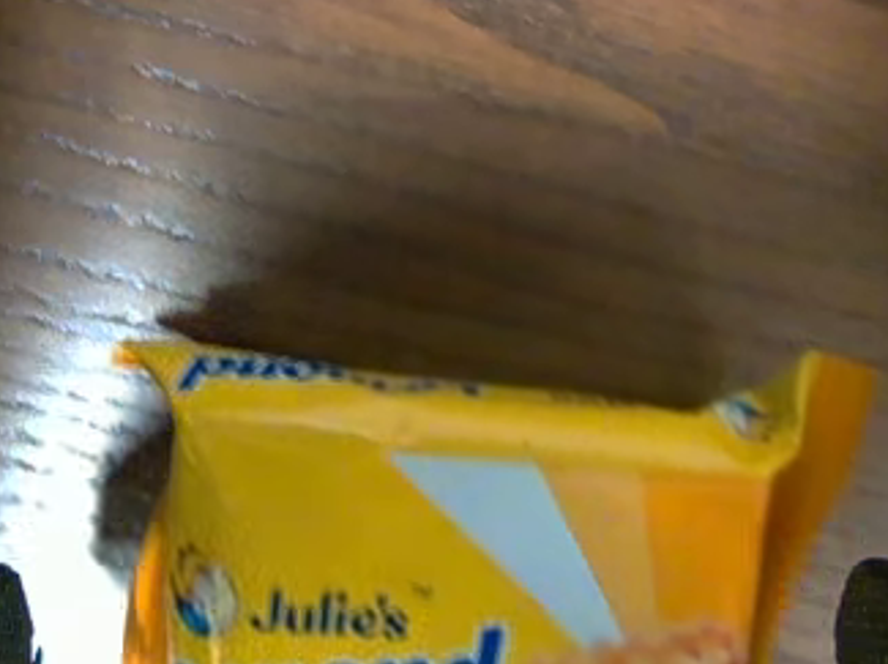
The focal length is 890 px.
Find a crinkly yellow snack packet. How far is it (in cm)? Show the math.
Pixel: (468, 569)
Opposite edges: (139, 572), (794, 576)
Span in pixels = sqrt((794 - 139)^2 + (576 - 572)^2) = 655 px
Actual span ≈ 6.8 cm
Depth = focal length * actual span / span in pixels = 890 * 6.8 / 655 = 9.2 cm
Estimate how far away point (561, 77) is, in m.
0.100
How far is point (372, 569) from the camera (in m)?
0.084
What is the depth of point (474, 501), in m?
0.084
